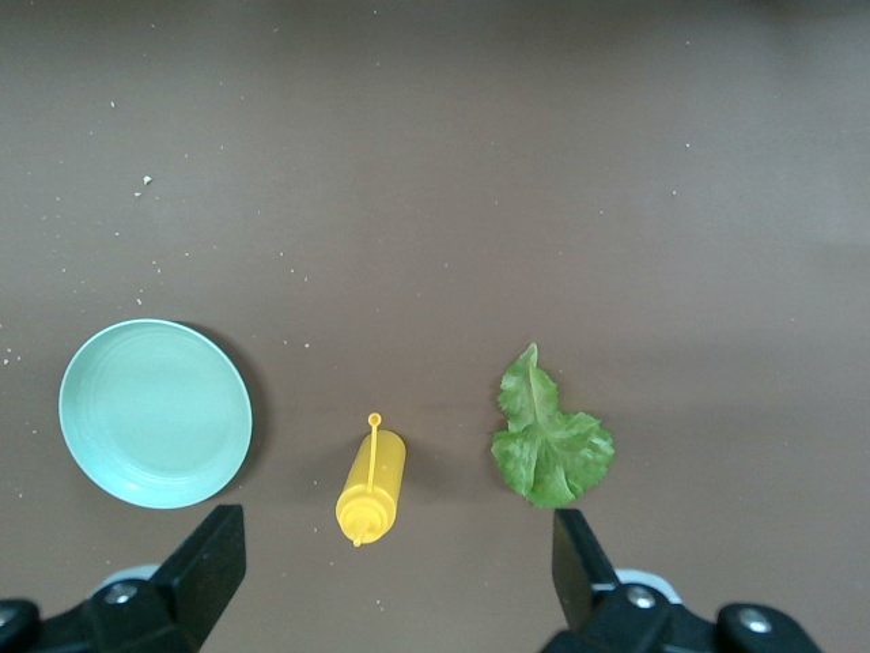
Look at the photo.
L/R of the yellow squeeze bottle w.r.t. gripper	left
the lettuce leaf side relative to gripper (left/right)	right
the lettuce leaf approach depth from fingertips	366 millimeters
